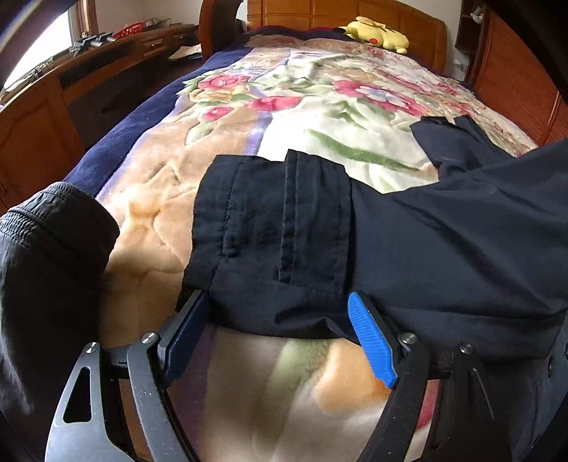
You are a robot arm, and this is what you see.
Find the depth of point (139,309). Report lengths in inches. roughly 4.3 inches
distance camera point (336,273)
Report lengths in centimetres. roughly 11.2 centimetres
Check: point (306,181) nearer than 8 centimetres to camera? no
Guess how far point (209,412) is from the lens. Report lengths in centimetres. roughly 8.1 centimetres
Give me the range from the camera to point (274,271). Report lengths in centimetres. roughly 11.3 centimetres
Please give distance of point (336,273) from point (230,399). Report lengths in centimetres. roughly 8.6 centimetres
